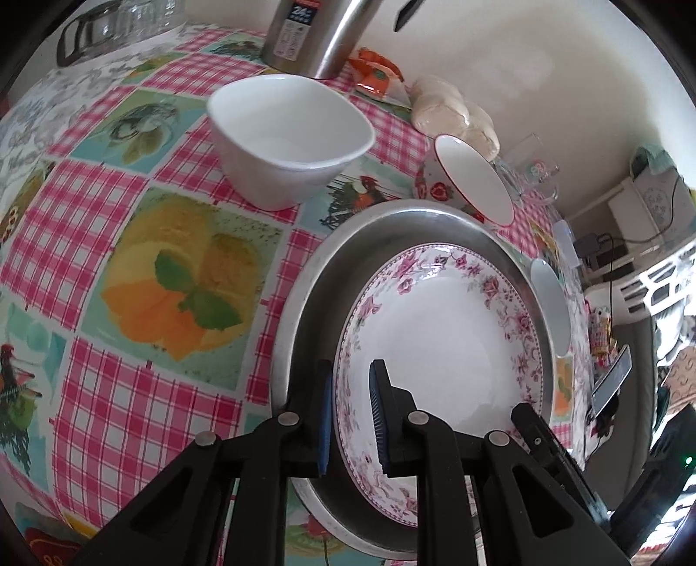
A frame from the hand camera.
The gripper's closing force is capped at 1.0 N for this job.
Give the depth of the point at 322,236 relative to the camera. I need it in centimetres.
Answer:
19.5 centimeters
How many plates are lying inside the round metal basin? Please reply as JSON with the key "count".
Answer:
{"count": 1}
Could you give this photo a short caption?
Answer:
A flowery plate rests in a metal basin on a colourful tablecloth.
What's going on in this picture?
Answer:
Black gripper fingers reach over a pink-flowered white plate in a metal basin, with bowls and other kitchenware around it on a table covered in a checked and fruit-patterned cloth.
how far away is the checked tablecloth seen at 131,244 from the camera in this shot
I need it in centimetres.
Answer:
13.2 centimeters
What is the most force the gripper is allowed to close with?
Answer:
The closing force is capped at 1.0 N.
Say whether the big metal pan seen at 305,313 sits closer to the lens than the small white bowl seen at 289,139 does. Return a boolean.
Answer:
true
